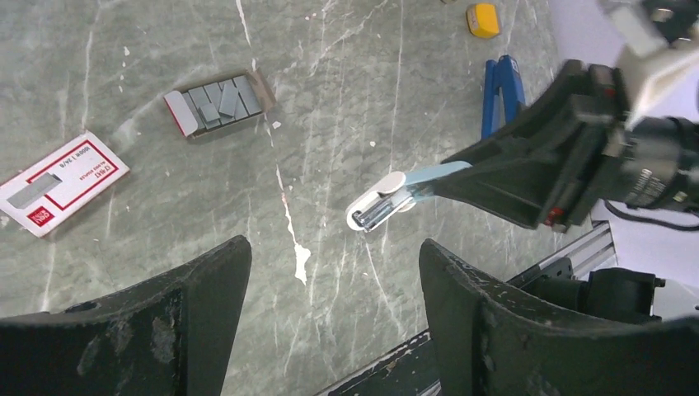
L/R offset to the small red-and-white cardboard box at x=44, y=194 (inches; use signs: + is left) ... 7.5
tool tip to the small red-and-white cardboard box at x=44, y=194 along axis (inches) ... 2.5
